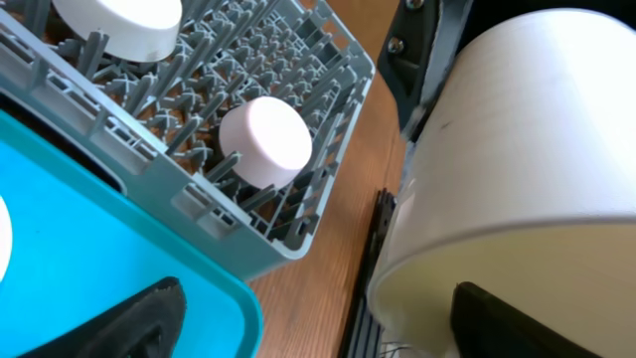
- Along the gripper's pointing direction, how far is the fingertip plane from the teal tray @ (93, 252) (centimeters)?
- approximately 15.8cm
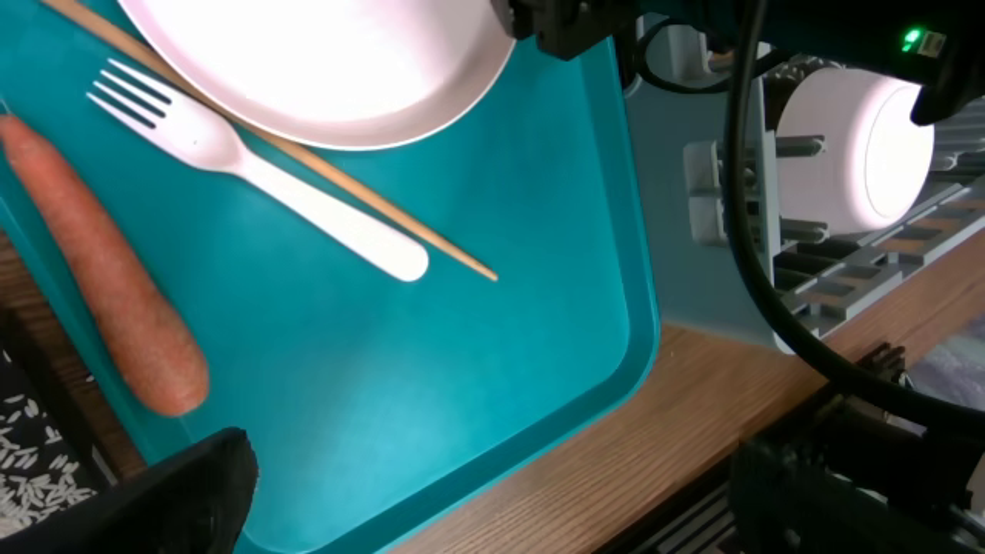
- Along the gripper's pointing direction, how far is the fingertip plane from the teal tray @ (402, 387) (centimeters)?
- approximately 15.9cm
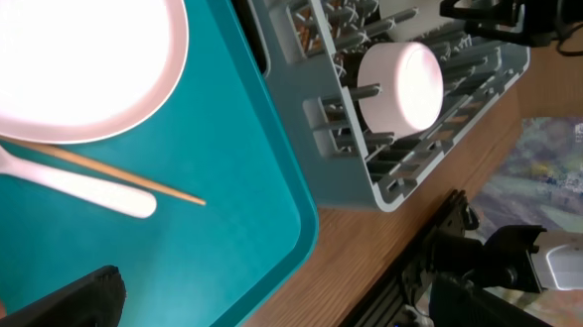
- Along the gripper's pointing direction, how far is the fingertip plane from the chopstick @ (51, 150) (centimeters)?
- approximately 14.0cm
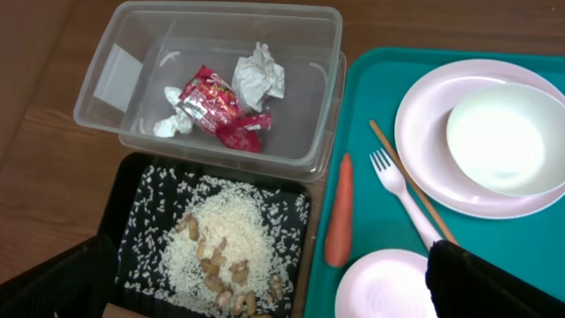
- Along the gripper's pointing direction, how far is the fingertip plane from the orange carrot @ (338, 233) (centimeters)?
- approximately 20.9cm
